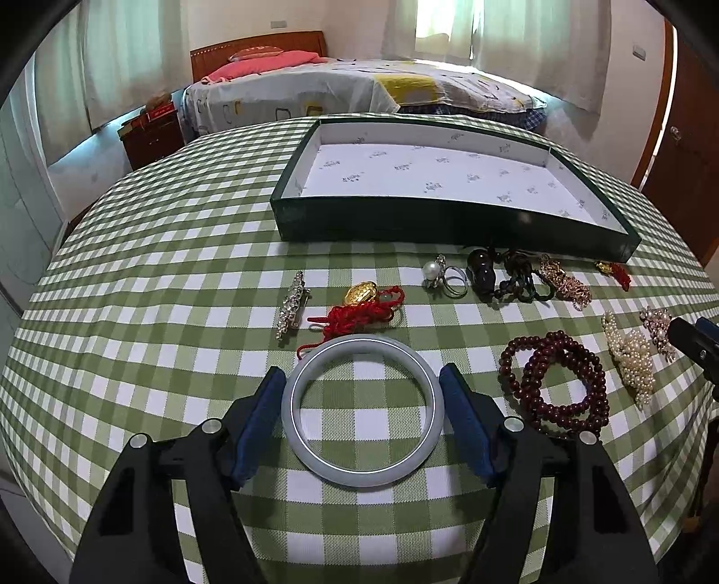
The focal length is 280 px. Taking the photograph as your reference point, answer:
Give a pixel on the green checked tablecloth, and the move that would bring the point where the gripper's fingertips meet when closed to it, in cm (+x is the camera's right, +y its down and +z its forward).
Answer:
(157,315), offset (-13.5, -2.5, 1.4)

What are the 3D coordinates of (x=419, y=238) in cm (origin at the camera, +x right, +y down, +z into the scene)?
(3.8, -4.2, 18.2)

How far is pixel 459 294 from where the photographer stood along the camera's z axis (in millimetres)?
157

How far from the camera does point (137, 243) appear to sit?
0.197 m

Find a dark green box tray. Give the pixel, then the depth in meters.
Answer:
[450, 220], 0.169 meters

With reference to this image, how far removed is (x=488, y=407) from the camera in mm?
80

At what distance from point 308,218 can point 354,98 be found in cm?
56.5

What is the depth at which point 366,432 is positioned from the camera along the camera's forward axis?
0.109 meters

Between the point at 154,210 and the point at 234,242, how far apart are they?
15.9cm

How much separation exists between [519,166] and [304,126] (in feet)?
1.087

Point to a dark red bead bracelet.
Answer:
[557,382]

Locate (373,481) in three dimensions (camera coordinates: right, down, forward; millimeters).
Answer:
(4, 71, 91)

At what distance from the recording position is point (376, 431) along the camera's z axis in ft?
0.358

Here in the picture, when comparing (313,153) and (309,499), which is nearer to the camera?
(309,499)

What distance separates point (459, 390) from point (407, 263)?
0.097 metres

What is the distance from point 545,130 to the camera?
1.213 m

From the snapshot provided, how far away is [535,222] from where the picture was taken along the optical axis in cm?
16.5

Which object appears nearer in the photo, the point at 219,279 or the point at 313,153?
the point at 219,279

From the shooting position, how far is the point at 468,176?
257 millimetres

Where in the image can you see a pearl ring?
(443, 274)

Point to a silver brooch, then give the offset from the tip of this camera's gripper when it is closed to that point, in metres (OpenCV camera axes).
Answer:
(292, 306), offset (-0.036, -0.032, 0.009)

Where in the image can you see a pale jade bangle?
(366, 479)

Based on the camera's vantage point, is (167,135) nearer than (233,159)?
No
